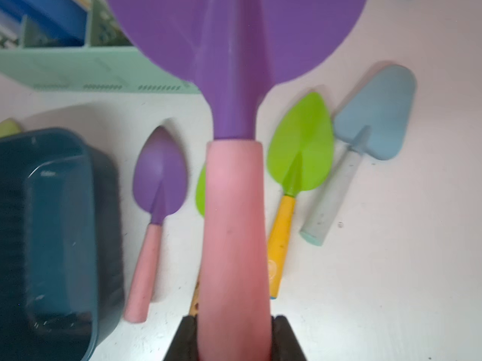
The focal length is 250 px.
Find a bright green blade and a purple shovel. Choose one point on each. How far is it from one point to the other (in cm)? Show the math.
Bright green blade: at (303, 140), depth ≈ 29.9 cm
Purple shovel: at (161, 173), depth ≈ 32.2 cm
Offset in the image plane ≈ 17.6 cm
Depth offset = 32.2 − 29.9 = 2.3 cm
Distance = √(offset in the image plane² + depth offset²) = √(17.6² + 2.3²) = 17.7 cm
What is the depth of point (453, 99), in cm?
28.4
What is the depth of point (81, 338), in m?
0.32
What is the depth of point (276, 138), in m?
0.30
